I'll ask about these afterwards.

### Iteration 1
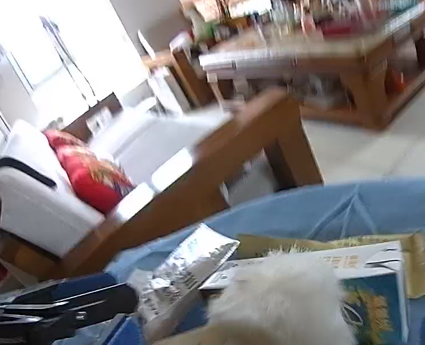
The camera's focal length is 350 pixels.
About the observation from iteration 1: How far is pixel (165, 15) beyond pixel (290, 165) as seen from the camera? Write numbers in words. Two thousand three hundred eighty millimetres.

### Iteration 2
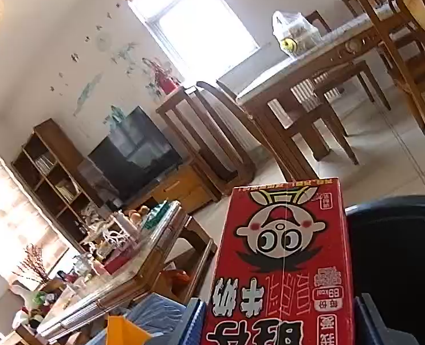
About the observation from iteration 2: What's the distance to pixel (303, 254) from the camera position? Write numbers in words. One hundred twenty-four millimetres.
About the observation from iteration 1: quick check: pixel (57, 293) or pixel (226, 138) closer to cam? Pixel (57, 293).
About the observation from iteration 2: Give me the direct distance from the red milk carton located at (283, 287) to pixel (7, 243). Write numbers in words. Four thousand four hundred seventy-one millimetres.
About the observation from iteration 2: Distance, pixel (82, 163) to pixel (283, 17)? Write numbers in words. Three thousand forty-eight millimetres.
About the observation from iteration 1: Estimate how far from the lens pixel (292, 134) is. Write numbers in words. One thousand forty-three millimetres.
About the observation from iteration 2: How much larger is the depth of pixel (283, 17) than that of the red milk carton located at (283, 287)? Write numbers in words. One thousand six hundred eighty-five millimetres.
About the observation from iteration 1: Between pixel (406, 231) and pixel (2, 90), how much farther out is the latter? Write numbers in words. Two thousand four hundred ninety-three millimetres.
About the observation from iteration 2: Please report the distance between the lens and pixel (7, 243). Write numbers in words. Three thousand seven hundred twenty millimetres.
